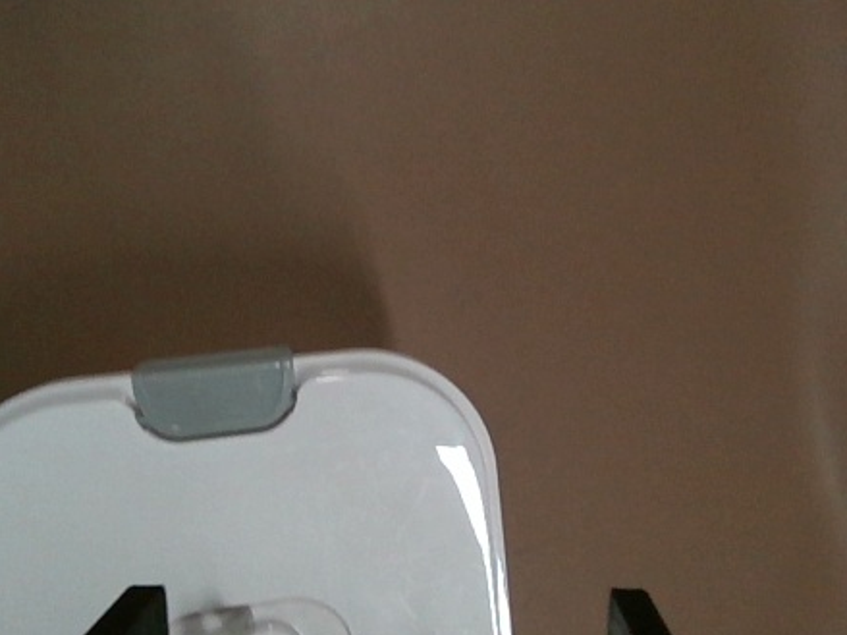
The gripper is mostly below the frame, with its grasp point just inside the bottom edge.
Please estimate how far the grey clip at [217, 394] lies ahead of the gripper tips along its pointing axis. In cm, please.
I'd say 14.3 centimetres.

In the gripper's frame, what is the left/right and up/down move toward the grey clip at [217, 394]? In cm, please.
Move the gripper 7.8 centimetres left and 3.0 centimetres up.

